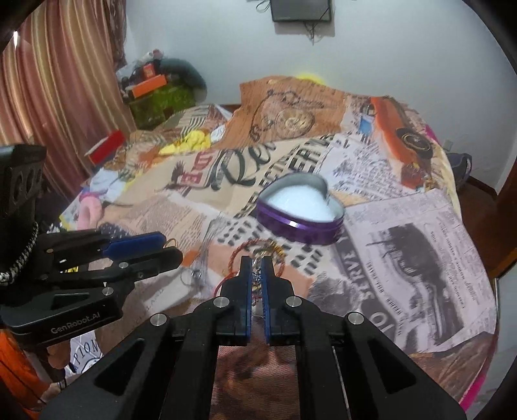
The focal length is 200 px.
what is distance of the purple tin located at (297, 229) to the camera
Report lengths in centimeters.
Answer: 20.8cm
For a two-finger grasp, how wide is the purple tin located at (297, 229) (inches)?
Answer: 3.9in
